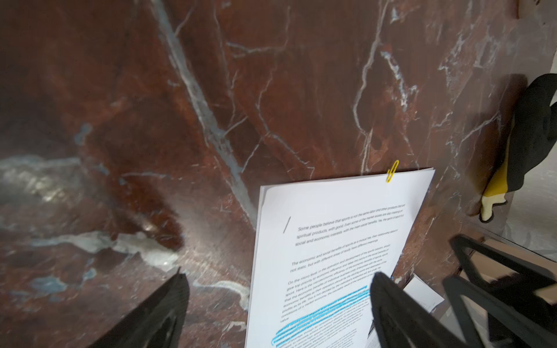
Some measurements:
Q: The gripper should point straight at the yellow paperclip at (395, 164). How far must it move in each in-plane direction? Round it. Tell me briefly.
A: The move is 0.11 metres right and 0.01 metres up.
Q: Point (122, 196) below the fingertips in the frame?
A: No.
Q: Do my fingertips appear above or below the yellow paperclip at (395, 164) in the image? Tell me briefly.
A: The fingertips appear below the yellow paperclip at (395, 164) in the image.
